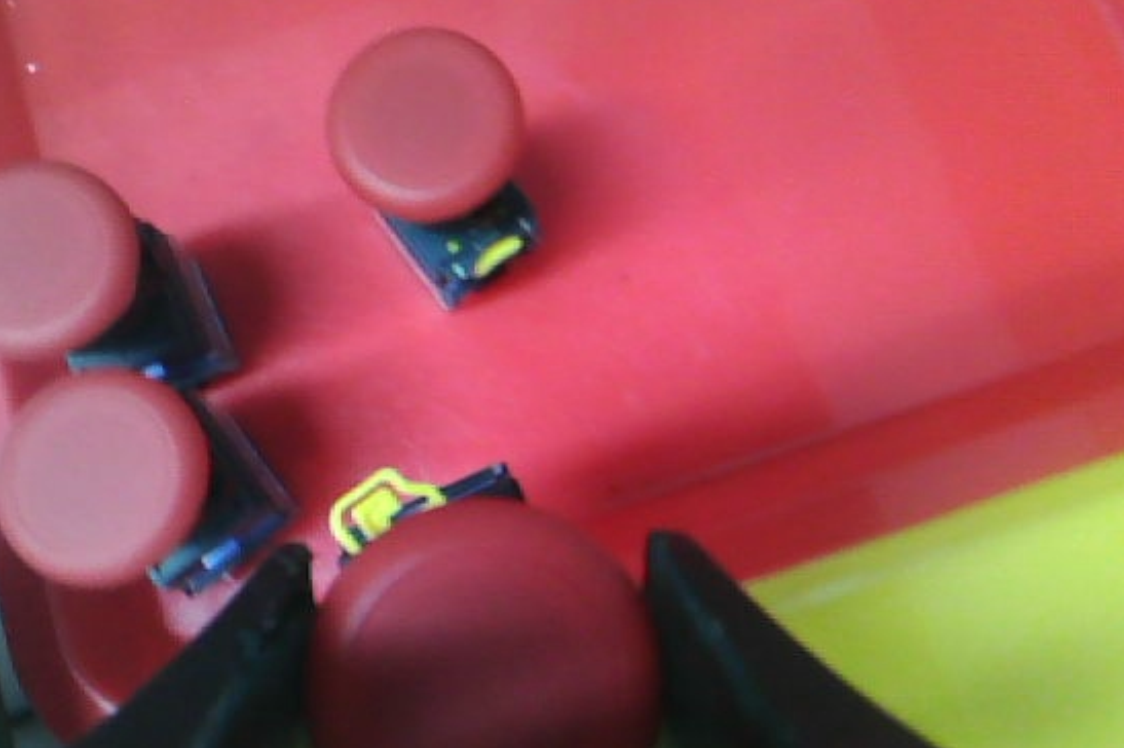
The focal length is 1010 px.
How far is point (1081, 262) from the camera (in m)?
0.257
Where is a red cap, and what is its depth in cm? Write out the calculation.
Position in the image: (424, 118)
Opposite edges: (327, 125), (522, 125)
Apparent span = 522 - 327 = 195 px
Physical span ~ 3.7 cm
Depth = focal length * physical span / apparent span = 1010 * 3.7 / 195 = 19.2 cm
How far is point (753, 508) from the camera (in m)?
0.223
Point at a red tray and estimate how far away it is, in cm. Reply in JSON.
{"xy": [825, 309], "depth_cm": 25.7}
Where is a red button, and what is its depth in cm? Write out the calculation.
Position in the image: (483, 683)
Opposite edges: (311, 679), (658, 679)
Apparent span = 658 - 311 = 347 px
Physical span ~ 3.4 cm
Depth = focal length * physical span / apparent span = 1010 * 3.4 / 347 = 9.9 cm
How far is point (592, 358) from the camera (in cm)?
25.7
